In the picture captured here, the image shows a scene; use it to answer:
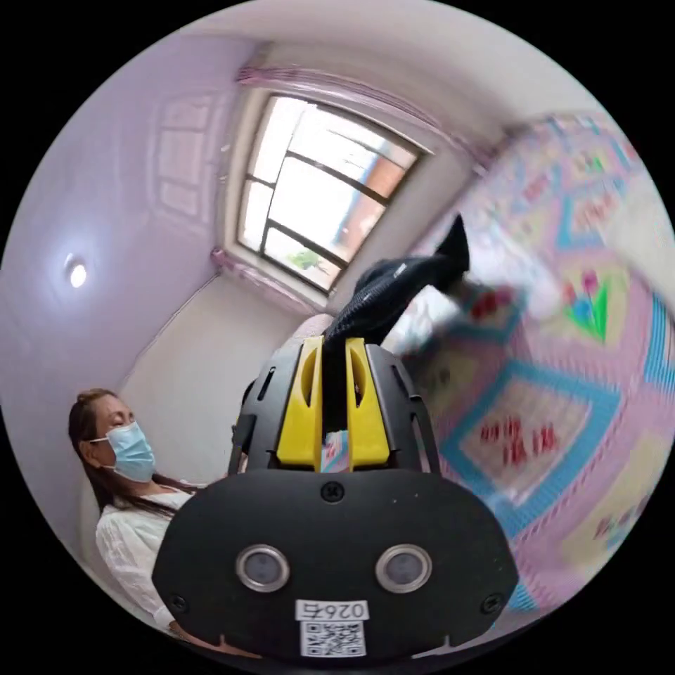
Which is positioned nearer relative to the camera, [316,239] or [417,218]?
[417,218]

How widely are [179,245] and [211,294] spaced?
1.096 meters

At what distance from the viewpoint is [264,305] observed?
3.144m

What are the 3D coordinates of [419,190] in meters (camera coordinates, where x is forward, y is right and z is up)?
(1.411, 0.748, 1.394)

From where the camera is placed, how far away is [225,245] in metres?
2.650

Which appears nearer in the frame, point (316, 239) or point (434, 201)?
point (434, 201)

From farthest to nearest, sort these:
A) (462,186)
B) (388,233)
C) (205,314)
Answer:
(205,314)
(388,233)
(462,186)

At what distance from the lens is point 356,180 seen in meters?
1.688

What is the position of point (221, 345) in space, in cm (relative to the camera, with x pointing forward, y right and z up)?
(269.8, -176.8, -3.4)

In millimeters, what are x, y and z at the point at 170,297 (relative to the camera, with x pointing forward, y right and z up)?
(2372, -2595, 714)

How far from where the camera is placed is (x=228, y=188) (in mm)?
1892

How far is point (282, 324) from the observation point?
311.1 cm

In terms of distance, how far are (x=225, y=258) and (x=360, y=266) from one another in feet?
7.163

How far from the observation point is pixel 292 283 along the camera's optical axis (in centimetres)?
291.2

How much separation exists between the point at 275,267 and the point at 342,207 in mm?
1446

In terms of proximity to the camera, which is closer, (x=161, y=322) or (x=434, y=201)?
(x=434, y=201)

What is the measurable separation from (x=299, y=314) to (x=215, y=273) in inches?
71.08

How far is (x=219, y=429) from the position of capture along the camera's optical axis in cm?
225.8

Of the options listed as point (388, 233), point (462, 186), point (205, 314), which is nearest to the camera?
point (462, 186)

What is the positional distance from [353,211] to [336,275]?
3.028 ft

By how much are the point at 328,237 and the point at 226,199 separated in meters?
1.548

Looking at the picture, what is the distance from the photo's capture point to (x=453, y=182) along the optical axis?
1227 mm

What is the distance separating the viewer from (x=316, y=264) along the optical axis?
8.912 feet
